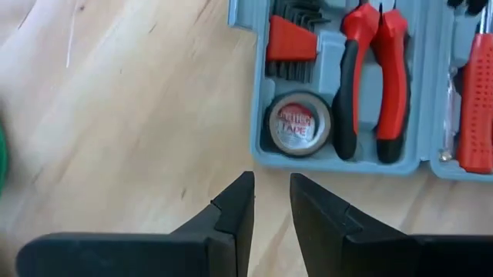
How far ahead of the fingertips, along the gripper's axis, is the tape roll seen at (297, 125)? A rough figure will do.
approx. 7 centimeters
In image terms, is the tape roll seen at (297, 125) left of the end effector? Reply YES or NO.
NO
